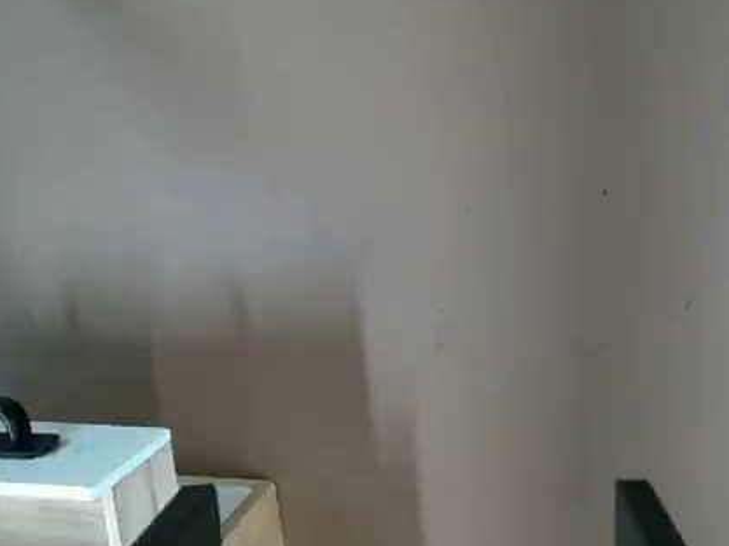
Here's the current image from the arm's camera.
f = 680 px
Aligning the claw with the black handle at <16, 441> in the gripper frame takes 0.288 m left and 0.108 m down.
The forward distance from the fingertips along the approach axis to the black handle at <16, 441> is 0.280 m.
